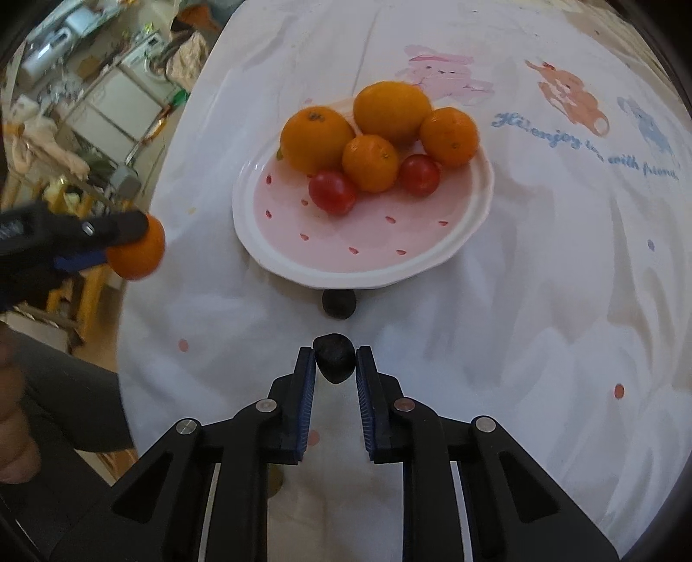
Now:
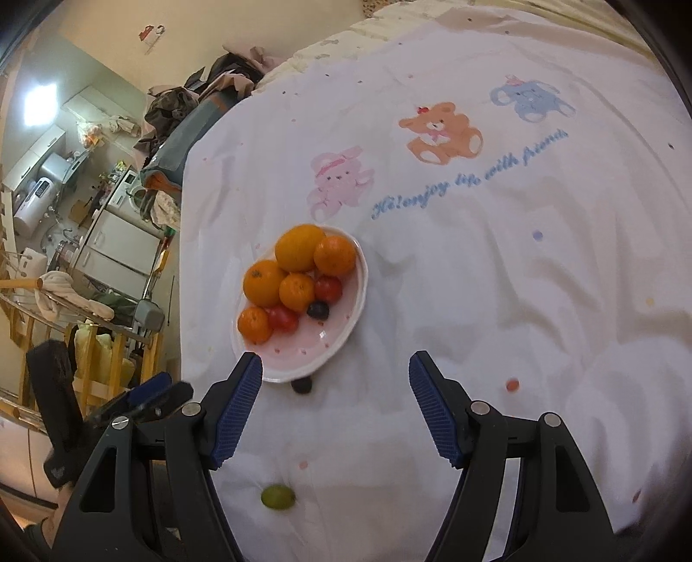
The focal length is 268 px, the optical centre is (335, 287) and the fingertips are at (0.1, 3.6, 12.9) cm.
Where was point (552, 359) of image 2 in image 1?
[645, 378]
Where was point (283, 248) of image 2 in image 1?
[372, 99]
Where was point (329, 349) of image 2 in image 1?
[411, 260]
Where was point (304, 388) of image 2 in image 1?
[343, 309]
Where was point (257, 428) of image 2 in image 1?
[241, 350]
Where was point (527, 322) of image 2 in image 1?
[632, 327]
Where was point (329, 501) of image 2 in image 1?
[343, 502]
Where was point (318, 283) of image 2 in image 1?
[410, 161]
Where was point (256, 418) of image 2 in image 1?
[241, 333]
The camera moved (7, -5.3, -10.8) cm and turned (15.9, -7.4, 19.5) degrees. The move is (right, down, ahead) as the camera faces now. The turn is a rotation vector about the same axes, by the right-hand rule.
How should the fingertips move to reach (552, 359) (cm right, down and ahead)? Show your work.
In image 1: (645, 378)
Lens distortion: too large to triangulate
Estimated depth ≈ 14.7 cm
Right of the camera ≈ 16.4 cm
Down from the camera ≈ 5.4 cm
From the fingertips = (right, down, depth) − fingertips = (16.4, 5.4, 14.7) − (0.1, 3.6, 12.9) = (16.3, 1.8, 1.8) cm
If I closed now, would that point be between the fingertips? no
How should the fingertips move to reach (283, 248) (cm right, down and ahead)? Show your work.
In image 1: (372, 99)
Lens distortion: large, but it has little effect on this depth
Without the rotation = (372, 99) rotated by (-15.9, 7.4, -19.5) degrees = (354, 185)
Shift in x = 354 − 283 = 71 px
Pixels from centre = 354 − 335 = 19 px
Depth = (focal length × move right − pixels from centre × move ahead) / shift = (268 × 7 − 19 × (-10.8)) / 71 = (1876 − (-205.2)) / 71 = 2081.2 / 71 = 29.3 cm
Right of the camera ≈ -5.9 cm
Down from the camera ≈ -4.4 cm
From the fingertips = (right, down, depth) − fingertips = (-5.9, -4.4, 29.3) − (0.1, 3.6, 12.9) = (-6.0, -8.0, 16.4) cm
If I closed now, would that point be between the fingertips? no
